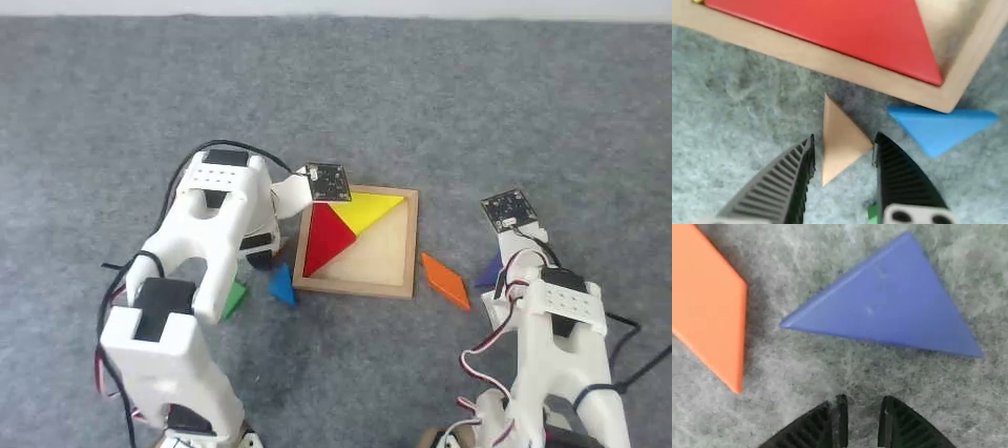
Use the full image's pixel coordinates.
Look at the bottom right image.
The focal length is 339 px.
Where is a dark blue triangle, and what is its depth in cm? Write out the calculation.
Location: (885, 303)
Edges: (881, 341), (897, 236)
Size in the image = √((897 − 881)² + (341 − 236)²) = 106 px
Real size ≈ 3.1 cm
Depth = focal length × real size / size in the image = 339 × 3.1 / 106 = 9.9 cm
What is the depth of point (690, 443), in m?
0.122
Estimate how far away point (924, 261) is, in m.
0.101
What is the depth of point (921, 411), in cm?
12.6
